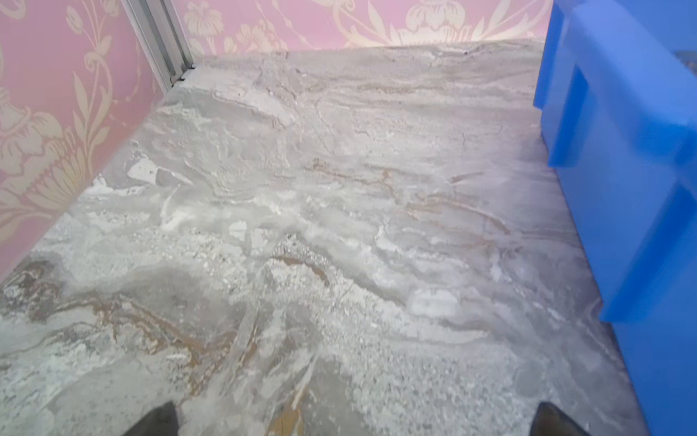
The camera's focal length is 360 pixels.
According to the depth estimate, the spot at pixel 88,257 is two hundred twenty-three millimetres from the camera.
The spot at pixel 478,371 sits one hundred fifty-three millimetres from the camera.
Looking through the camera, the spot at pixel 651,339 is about one hundred twenty-four millimetres away.
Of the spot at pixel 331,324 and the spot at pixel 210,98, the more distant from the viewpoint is the spot at pixel 210,98.
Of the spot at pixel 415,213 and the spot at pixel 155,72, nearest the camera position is the spot at pixel 415,213.
